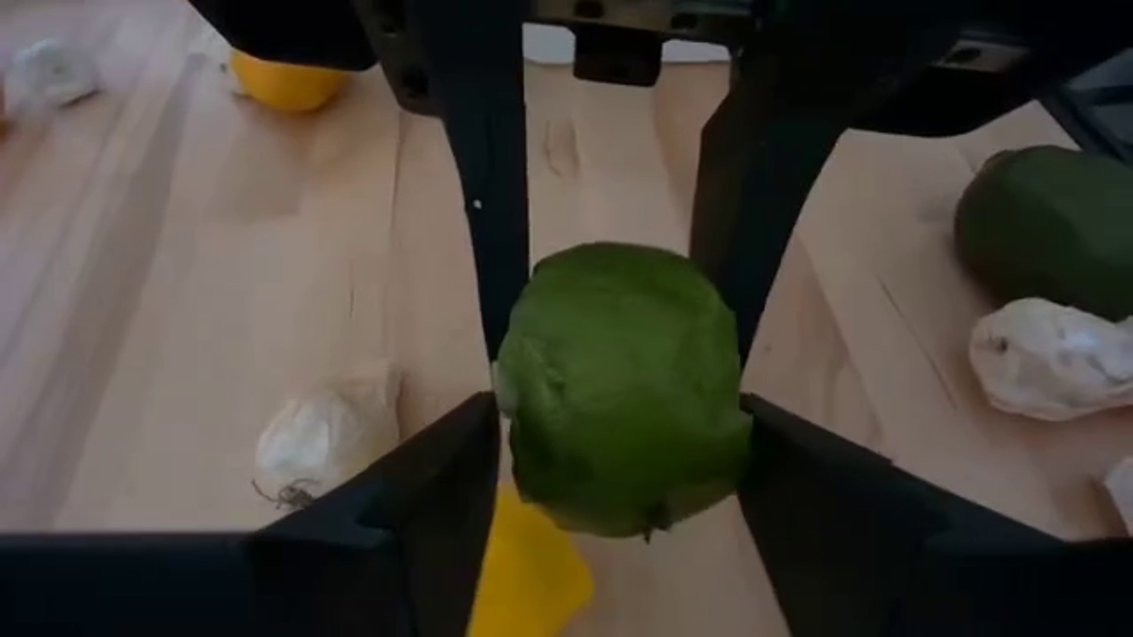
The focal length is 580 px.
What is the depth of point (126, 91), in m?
0.337
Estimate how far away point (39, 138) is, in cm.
31.6
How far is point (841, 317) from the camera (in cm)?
23.1
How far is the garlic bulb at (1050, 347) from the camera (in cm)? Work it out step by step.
Physical size ~ 4.0 cm
Endpoints: (1050, 303), (1050, 420)
Apparent size = 420 - 303 = 117 px
Distance = focal length * physical size / apparent size = 580 * 4.0 / 117 = 19.8 cm
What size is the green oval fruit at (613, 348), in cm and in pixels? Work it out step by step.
Physical size ~ 4.9 cm
Endpoints: (599, 243), (640, 533)
Apparent size = sqrt((640 - 599)**2 + (533 - 243)**2) = 293 px
